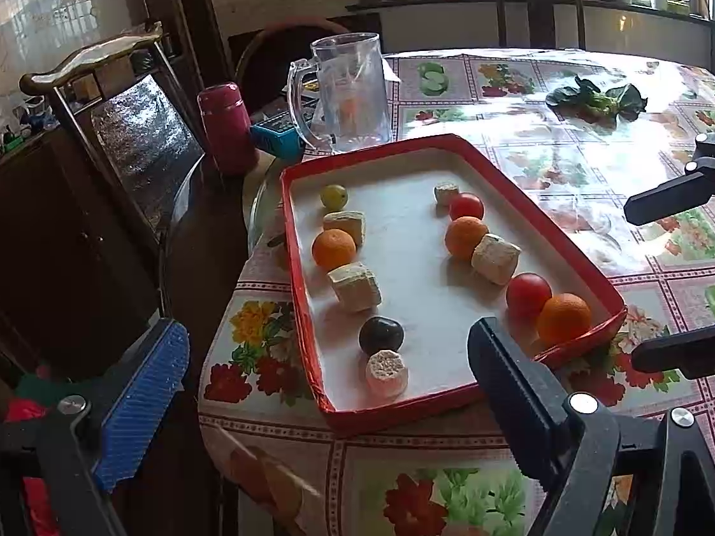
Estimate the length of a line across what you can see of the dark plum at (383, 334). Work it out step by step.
Real size ≈ 2.9 cm
Opposite edges: (358, 340), (403, 330)
Size in pixels = √((403 − 358)² + (340 − 330)²) = 46 px
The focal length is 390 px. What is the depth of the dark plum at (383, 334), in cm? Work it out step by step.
Distance = focal length × real size ÷ size in pixels = 390 × 2.9 ÷ 46 = 24.6 cm
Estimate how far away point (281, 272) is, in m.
0.335
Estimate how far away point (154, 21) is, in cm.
144.5
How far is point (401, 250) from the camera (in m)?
0.327
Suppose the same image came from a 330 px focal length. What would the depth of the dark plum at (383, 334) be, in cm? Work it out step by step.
Distance = focal length × real size ÷ size in pixels = 330 × 2.9 ÷ 46 = 20.8 cm
